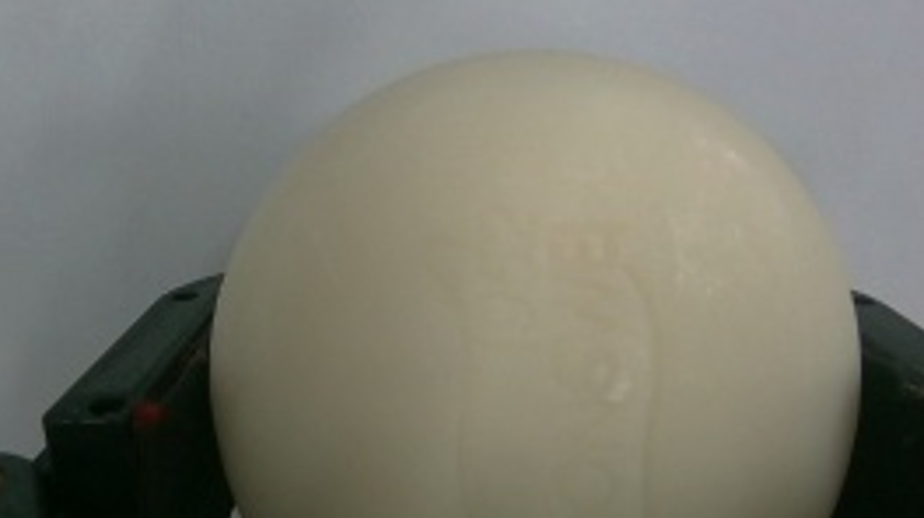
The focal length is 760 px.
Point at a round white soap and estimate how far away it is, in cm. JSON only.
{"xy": [537, 330], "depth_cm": 6.7}
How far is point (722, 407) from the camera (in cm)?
6.9
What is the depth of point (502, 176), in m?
0.07
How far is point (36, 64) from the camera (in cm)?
12.6
